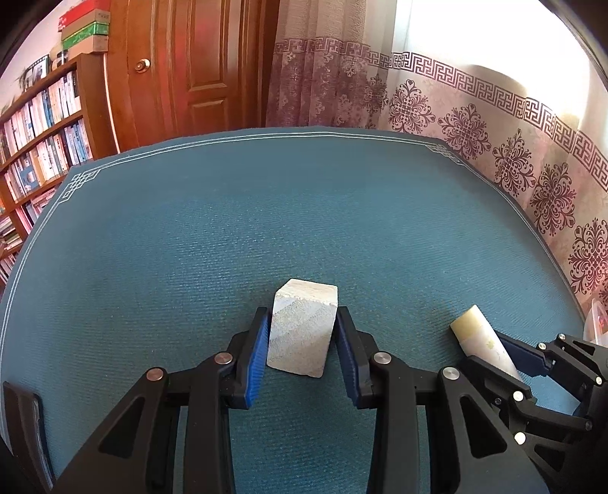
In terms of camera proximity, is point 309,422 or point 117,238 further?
point 117,238

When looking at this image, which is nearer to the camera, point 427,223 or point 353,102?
point 427,223

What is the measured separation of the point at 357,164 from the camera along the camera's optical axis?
0.27m

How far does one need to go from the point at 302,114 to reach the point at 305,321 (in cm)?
70.4

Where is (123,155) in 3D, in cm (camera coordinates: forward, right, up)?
(27.1, -28.5, 15.8)

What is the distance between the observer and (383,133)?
0.38m

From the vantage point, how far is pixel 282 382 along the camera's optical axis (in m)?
0.11

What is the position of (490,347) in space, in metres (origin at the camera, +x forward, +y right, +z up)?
(0.099, 0.116, -0.057)

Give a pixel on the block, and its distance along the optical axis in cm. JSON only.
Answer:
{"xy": [302, 331], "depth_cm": 11.0}

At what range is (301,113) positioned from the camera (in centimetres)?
63.7

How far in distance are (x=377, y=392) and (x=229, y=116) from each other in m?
1.20

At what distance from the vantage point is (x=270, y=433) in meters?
0.09

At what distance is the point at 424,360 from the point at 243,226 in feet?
0.53

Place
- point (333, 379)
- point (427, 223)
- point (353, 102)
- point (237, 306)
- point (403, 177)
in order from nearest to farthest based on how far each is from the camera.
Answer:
point (333, 379) → point (237, 306) → point (427, 223) → point (403, 177) → point (353, 102)

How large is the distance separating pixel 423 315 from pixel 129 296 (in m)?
0.20

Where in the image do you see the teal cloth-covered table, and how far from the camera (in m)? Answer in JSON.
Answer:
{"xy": [266, 228], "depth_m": 0.179}

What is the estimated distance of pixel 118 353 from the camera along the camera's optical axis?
10.0 cm

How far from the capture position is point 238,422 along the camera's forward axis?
0.295 ft

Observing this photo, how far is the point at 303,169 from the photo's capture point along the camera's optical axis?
9.71 inches
